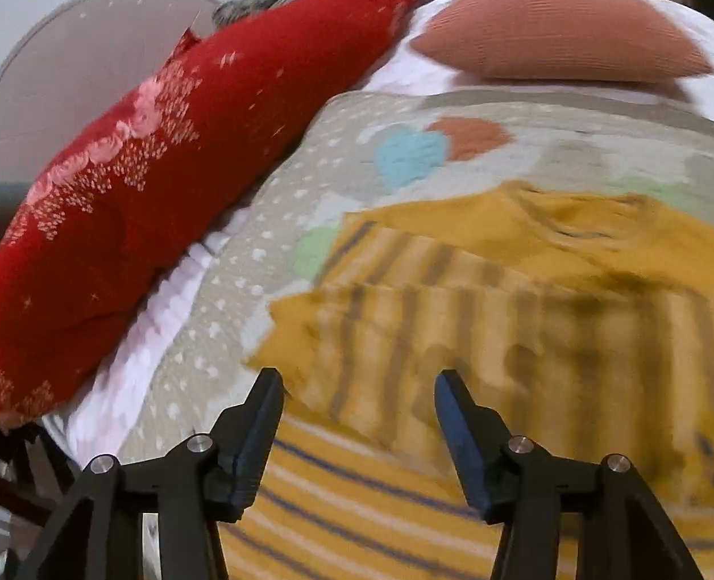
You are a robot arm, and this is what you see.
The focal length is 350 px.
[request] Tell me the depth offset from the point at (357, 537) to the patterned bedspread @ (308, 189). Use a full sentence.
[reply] The depth of the patterned bedspread @ (308, 189) minus the depth of the point at (357, 537) comes out to 9.0 in.
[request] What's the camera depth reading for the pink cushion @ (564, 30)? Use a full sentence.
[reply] The depth of the pink cushion @ (564, 30) is 11.0 in.
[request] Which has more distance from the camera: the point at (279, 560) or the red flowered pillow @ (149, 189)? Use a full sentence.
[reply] Comparing how far the red flowered pillow @ (149, 189) and the point at (279, 560) are from the camera, the farther is the red flowered pillow @ (149, 189).
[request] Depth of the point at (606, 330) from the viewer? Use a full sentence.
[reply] The depth of the point at (606, 330) is 6.6 in.
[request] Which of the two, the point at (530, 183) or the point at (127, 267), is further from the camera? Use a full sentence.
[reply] Of the point at (530, 183) and the point at (127, 267), the camera is farther from the point at (127, 267).
